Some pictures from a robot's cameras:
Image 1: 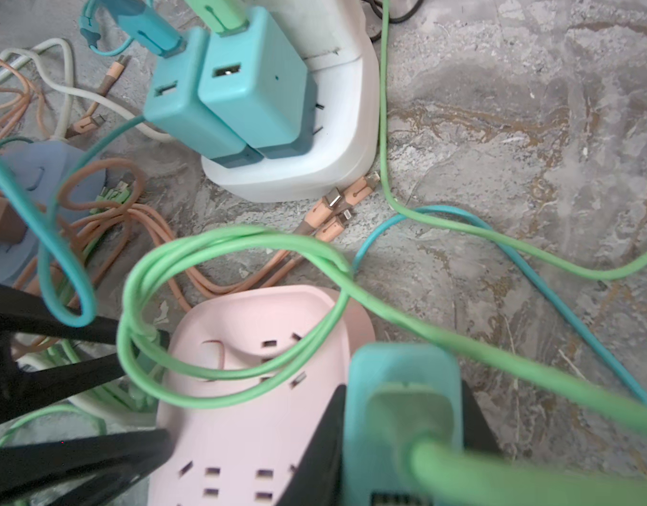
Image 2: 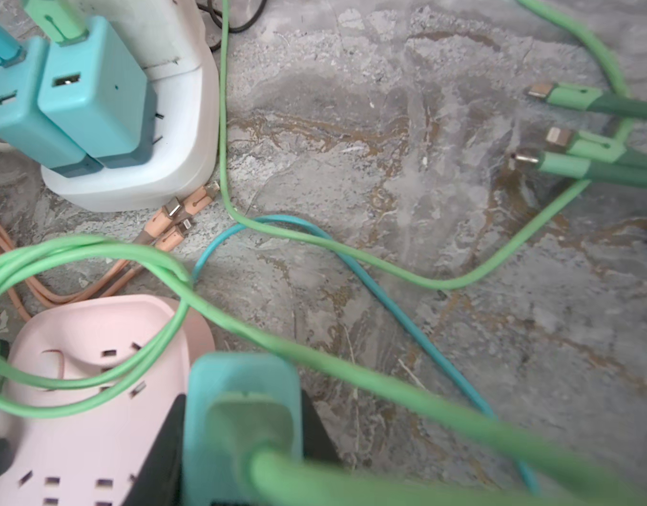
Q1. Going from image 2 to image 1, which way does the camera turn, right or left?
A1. left

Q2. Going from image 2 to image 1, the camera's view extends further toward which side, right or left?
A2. left

